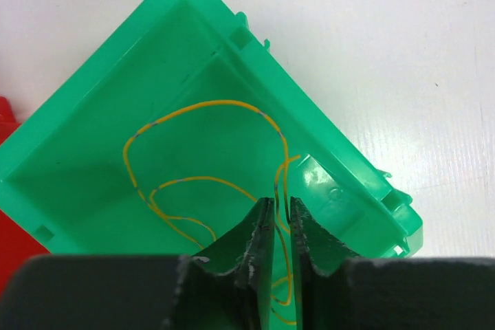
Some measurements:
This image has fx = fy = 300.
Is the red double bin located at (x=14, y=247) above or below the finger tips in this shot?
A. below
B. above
A
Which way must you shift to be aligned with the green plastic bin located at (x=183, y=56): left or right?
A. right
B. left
B
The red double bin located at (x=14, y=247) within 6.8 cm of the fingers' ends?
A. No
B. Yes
A
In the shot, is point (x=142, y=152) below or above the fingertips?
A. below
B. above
B
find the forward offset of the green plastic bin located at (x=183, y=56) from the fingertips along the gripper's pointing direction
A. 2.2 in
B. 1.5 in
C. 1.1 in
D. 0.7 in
A
